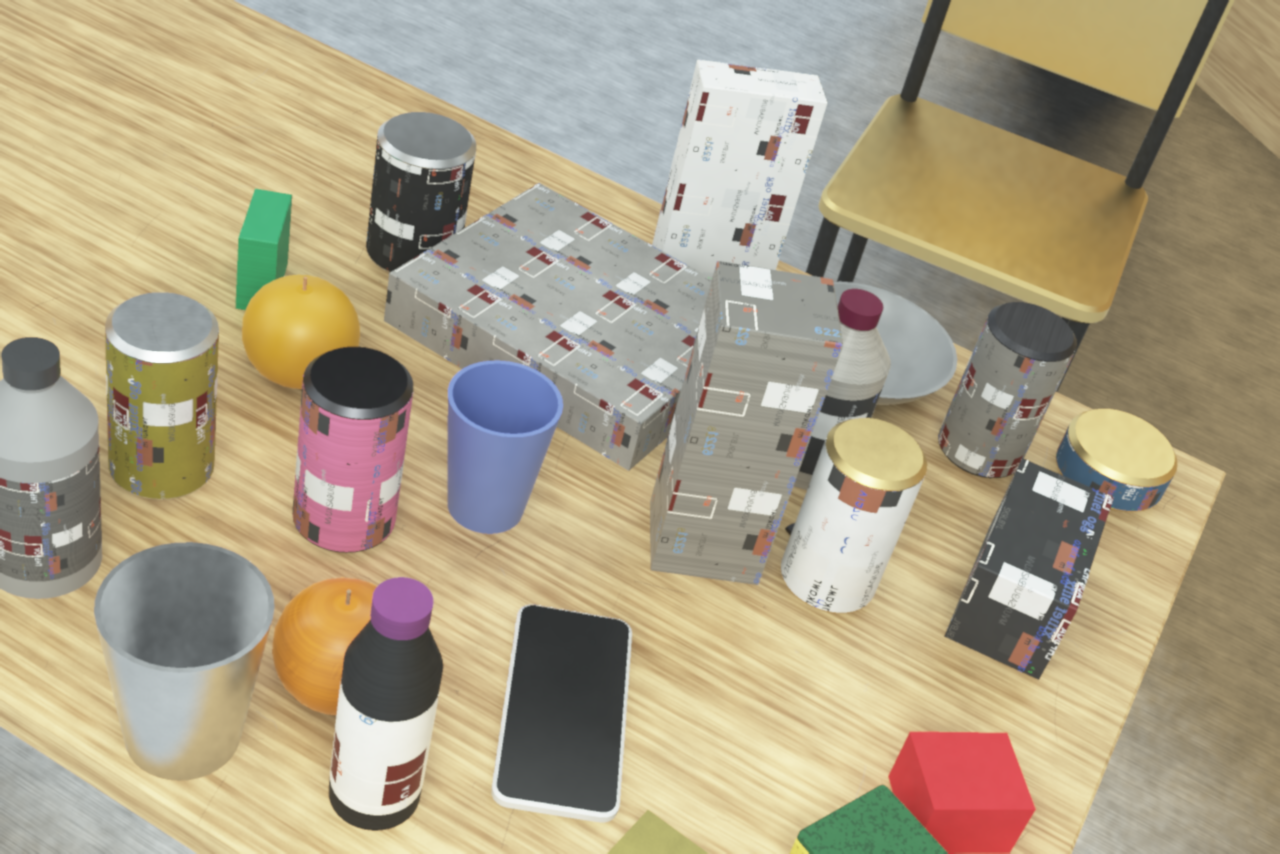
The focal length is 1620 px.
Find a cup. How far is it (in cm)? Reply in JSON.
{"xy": [183, 629], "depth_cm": 89.6}
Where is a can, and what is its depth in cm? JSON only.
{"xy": [1118, 458], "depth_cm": 120.3}
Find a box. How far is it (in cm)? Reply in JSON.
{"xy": [262, 243], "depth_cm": 114.9}
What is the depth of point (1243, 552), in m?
2.65
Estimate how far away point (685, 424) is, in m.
1.01
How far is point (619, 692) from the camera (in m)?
0.98
